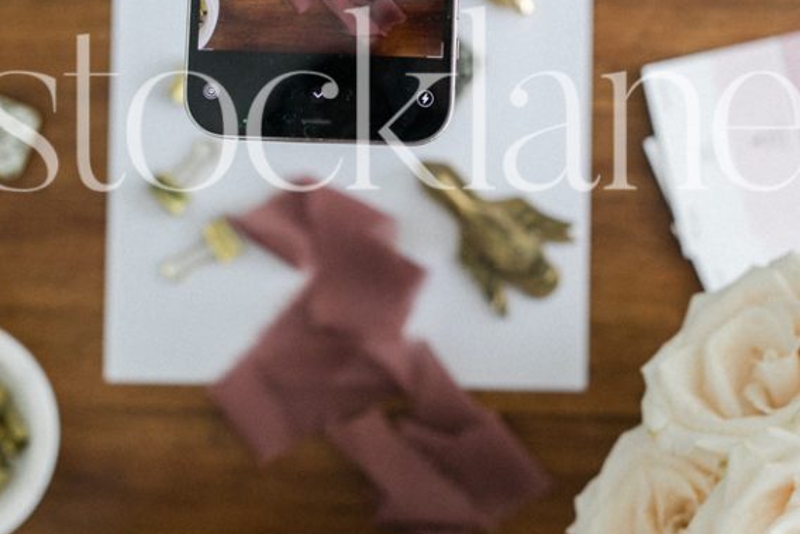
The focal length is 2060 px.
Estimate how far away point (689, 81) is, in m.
0.761
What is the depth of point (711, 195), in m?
0.758
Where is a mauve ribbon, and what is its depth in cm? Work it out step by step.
Pixel: (371, 376)
Opposite edges: (258, 207), (475, 529)
Apparent span = √((475 − 258)² + (529 − 207)²) = 388 px
Real span ≈ 14.3 cm
Distance from the camera = focal length × real span ÷ apparent span = 2060 × 14.3 ÷ 388 = 75.9 cm
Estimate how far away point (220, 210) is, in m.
0.763
